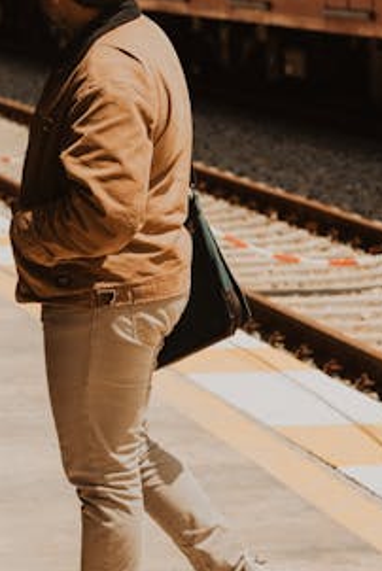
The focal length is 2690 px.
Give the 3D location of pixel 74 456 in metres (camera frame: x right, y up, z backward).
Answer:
(-0.25, -0.37, -5.80)

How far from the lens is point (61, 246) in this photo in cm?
566

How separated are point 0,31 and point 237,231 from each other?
2688 centimetres

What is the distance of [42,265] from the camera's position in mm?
5740

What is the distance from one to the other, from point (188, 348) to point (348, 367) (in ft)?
18.3

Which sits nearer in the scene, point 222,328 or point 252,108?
point 222,328

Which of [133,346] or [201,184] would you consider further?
[201,184]

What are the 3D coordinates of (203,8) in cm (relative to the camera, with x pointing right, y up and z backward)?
(12, 261, -2528)

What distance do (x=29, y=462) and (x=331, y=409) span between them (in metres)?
1.63

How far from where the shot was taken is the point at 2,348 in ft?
36.3

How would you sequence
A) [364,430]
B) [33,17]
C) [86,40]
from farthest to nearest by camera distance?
[33,17]
[364,430]
[86,40]

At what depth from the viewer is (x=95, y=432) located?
5.76 metres

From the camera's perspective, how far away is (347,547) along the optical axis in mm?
7307

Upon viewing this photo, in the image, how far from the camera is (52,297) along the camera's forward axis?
5740mm

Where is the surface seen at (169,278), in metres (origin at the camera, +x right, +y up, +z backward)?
(-0.05, 0.01, -5.81)

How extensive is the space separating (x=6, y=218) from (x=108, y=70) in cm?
1153

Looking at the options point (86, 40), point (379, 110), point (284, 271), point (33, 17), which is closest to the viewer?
point (86, 40)

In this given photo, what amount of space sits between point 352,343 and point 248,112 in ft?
47.5

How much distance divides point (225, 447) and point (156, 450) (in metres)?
2.80

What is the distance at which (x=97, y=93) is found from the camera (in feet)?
18.4

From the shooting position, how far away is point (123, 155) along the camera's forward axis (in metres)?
5.60

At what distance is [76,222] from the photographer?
560 cm
